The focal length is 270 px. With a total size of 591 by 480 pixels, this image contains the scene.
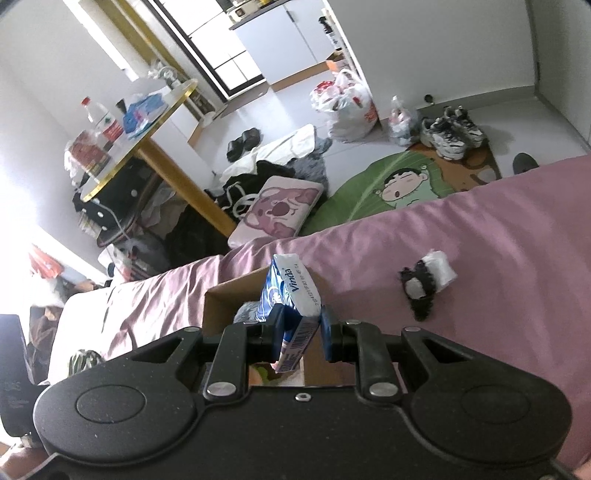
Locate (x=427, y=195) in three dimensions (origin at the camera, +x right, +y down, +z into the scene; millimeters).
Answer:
(426, -169, 876)

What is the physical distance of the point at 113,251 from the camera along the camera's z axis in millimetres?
1037

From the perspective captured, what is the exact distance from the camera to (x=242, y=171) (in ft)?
4.968

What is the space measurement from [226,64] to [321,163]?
199.4cm

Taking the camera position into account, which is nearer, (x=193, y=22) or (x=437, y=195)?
(x=437, y=195)

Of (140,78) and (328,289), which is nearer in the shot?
(328,289)

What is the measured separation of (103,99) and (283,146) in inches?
40.68

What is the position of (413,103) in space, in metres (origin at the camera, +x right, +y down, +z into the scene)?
(0.483, -0.619, 1.032)

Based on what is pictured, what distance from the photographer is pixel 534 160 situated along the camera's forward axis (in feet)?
2.185

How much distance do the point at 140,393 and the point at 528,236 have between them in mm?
378

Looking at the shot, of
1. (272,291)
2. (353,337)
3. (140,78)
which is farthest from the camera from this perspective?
(140,78)

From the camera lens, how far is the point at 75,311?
77.2 centimetres

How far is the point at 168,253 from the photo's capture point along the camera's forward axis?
1204 millimetres

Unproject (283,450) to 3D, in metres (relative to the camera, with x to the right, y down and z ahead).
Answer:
(-0.004, 0.037, 0.039)

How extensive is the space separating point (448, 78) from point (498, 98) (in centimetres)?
28.3

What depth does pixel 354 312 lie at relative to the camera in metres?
0.332

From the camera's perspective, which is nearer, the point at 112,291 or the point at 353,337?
the point at 353,337

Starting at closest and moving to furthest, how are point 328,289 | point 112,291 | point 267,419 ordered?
point 267,419 < point 328,289 < point 112,291

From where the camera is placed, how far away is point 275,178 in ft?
3.870

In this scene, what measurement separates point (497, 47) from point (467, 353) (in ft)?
4.412

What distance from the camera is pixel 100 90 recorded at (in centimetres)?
93.7

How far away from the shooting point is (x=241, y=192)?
1.177 m

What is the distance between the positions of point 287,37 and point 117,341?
219.5 cm
